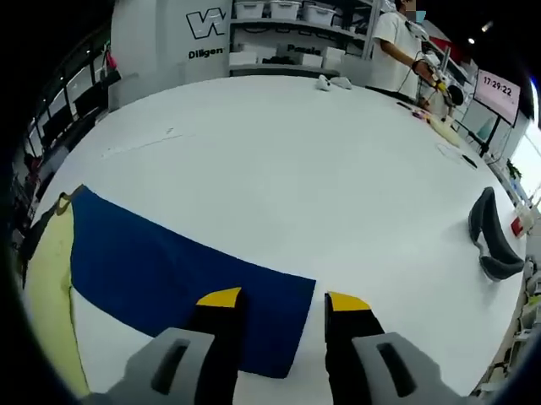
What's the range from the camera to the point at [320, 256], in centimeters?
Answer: 16 centimeters from the camera.
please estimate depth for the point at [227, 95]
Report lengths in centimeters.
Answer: 43 centimeters.
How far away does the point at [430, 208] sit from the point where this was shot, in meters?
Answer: It's 0.20 meters away.
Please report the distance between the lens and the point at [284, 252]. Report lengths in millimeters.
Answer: Looks like 157 millimeters.
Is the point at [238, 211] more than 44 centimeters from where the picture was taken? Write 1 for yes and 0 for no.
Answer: 0
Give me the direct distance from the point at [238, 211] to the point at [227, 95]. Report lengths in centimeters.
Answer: About 44 centimeters apart.
